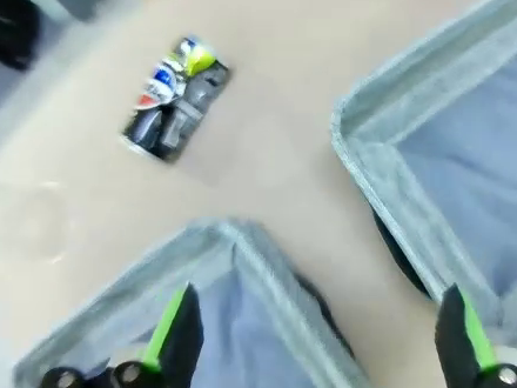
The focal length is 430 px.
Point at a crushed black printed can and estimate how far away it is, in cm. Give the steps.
Position in the image: (176, 94)
Edge pixels: (142, 150), (209, 48)
Apparent size = √((209 - 142)² + (150 - 48)²) = 122 px
True size ≈ 10.2 cm
Distance from the camera = focal length · true size / apparent size = 430 · 10.2 / 122 = 36.0 cm
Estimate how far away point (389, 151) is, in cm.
34.1
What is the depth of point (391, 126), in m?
0.34
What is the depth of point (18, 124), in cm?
155.2
